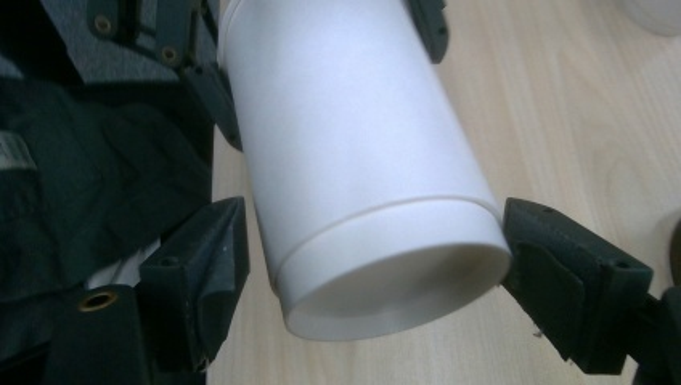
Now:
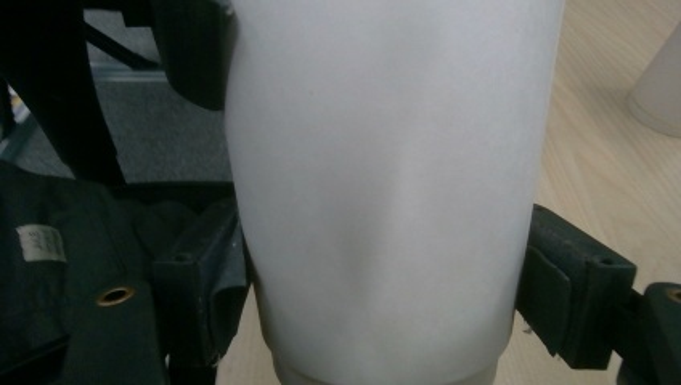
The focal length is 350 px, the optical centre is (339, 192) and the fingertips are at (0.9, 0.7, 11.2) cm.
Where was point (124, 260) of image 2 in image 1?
[99, 167]
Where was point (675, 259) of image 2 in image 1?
[631, 157]
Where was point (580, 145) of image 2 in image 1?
[565, 43]
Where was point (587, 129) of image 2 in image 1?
[575, 25]
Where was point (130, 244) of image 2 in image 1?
[103, 150]
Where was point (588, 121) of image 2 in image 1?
[579, 16]
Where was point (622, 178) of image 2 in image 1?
[600, 80]
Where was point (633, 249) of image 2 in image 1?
[596, 151]
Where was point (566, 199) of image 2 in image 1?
[542, 102]
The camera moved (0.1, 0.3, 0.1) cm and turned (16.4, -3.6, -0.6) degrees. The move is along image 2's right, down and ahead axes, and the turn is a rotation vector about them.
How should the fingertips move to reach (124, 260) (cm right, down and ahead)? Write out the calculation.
Match in image 1: (99, 167)
Lens distortion: small
Corrected for the turn = (99, 167) rotated by (-16.4, 3.6, 0.6) degrees = (126, 265)
Parallax in y = 265 − 260 = 5 px, too small to triangulate
Depth by eye ≈ 29.0 cm
Right of the camera ≈ -18.0 cm
Down from the camera ≈ 5.7 cm
Offset = (right, down, depth) − fingertips = (-18.0, 5.7, 29.0) − (0.9, 0.7, 11.2) = (-18.9, 5.0, 17.8) cm
Between the fingers? no
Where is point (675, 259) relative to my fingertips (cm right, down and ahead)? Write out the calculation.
Match in image 1: (631, 157)
Lens distortion: small
Corrected for the turn = (631, 157) rotated by (-16.4, 3.6, 0.6) degrees = (675, 262)
Parallax in y = 262 − 259 = 3 px, too small to triangulate
Depth by eye ≈ 21.4 cm
Right of the camera ≈ 20.7 cm
Down from the camera ≈ 4.1 cm
Offset = (right, down, depth) − fingertips = (20.7, 4.1, 21.4) − (0.9, 0.7, 11.2) = (19.8, 3.4, 10.2) cm
Between the fingers? no
